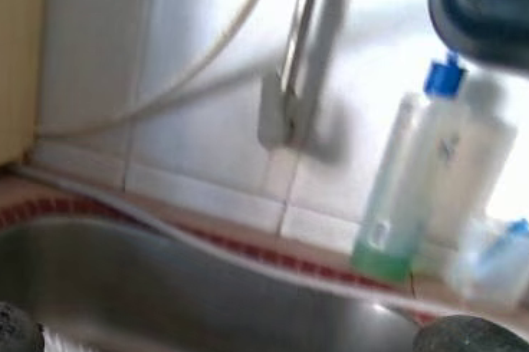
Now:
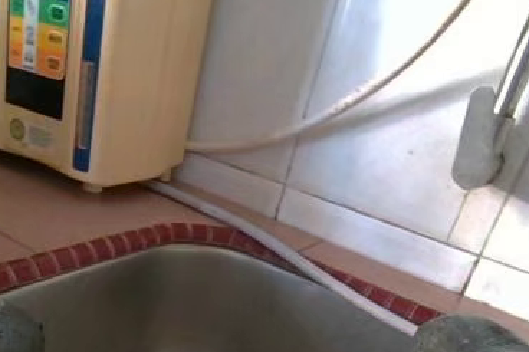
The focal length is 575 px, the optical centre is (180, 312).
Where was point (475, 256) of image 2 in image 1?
[282, 203]
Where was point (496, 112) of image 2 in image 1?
[283, 90]
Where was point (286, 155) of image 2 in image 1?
[126, 134]
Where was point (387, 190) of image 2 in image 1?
[211, 156]
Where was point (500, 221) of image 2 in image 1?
[297, 174]
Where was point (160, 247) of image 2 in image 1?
[31, 221]
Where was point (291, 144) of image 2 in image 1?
[128, 124]
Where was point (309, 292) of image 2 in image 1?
[162, 244]
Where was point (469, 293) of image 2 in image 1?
[282, 233]
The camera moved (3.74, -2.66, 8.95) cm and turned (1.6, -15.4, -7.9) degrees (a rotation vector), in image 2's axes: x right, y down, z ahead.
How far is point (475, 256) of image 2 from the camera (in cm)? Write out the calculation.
Same point in image 1: (282, 203)
Lens distortion: small
Corrected for the turn = (282, 203) rotated by (-1.6, 15.4, 7.9) degrees = (467, 238)
Disparity in y = 238 − 256 = -18 px
Pixels from centre = 238 − 312 = -74 px
Depth = (focal length × move down − pixels from centre × move ahead) ÷ disparity = (575 × (-2.66) − (-74) × 8.95) ÷ (-18) = (-1529.5 − (-662.3)) ÷ (-18) = -867.2 ÷ (-18) = 48.2 cm
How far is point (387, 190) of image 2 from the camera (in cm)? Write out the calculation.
Same point in image 1: (211, 156)
Lens distortion: small
Corrected for the turn = (211, 156) rotated by (-1.6, 15.4, 7.9) degrees = (393, 182)
Disparity in y = 182 − 190 = -8 px, too small to triangulate
Depth ≈ 51.1 cm
